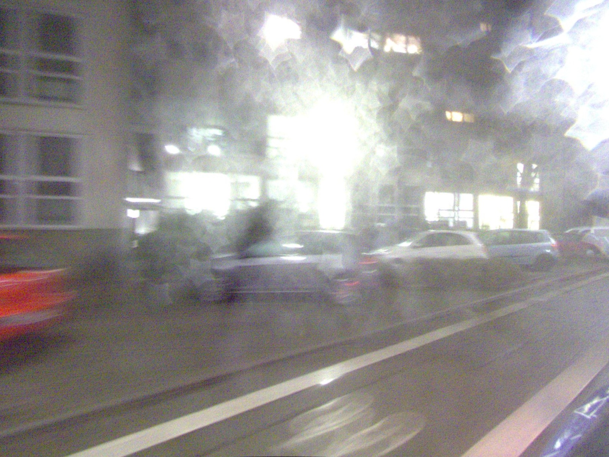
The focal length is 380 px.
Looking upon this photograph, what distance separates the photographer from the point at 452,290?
9.38 metres

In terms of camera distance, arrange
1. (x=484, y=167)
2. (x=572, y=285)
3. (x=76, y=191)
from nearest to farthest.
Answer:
(x=572, y=285)
(x=76, y=191)
(x=484, y=167)

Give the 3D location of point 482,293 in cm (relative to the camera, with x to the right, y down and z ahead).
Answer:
(412, 145, 906)

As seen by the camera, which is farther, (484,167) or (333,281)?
(484,167)

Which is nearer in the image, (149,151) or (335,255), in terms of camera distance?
(335,255)

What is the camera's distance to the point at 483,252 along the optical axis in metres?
12.3

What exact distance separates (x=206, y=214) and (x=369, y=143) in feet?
31.7

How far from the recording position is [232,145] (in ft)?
66.5

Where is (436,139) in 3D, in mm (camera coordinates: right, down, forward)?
(10199, -6600, 29877)

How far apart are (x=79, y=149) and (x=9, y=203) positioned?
8.34 feet

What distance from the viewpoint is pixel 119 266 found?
41.5 ft

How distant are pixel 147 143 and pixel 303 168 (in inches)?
460

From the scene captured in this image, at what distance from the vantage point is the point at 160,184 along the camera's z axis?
1870cm

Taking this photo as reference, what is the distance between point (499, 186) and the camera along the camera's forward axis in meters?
33.5

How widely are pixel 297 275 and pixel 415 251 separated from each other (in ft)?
19.7

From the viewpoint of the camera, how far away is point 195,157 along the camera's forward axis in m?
19.2

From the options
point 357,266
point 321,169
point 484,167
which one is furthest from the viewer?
point 484,167

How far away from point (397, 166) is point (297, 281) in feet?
61.3

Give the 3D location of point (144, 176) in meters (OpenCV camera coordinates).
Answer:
(-8.39, -2.63, 19.29)

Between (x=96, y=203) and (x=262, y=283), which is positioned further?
(x=96, y=203)

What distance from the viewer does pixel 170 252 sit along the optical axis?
36.2 feet

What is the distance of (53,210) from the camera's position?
1150 centimetres

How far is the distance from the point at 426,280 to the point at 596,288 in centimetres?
424
